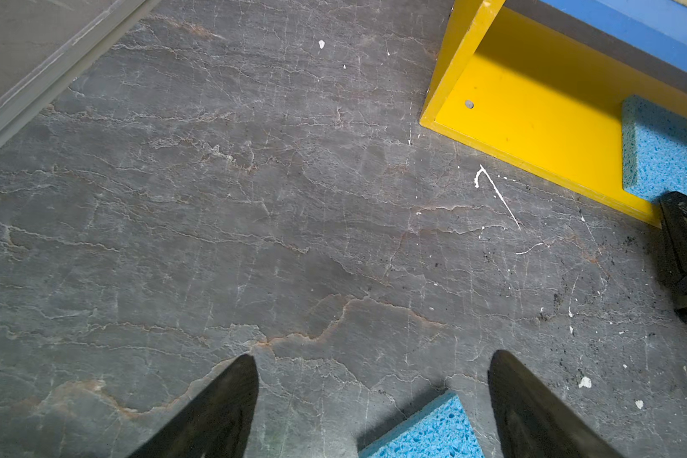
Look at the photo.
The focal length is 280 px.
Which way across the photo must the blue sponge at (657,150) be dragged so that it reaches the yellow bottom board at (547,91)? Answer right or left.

left

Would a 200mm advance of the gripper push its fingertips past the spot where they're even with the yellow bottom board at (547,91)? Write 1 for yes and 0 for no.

0

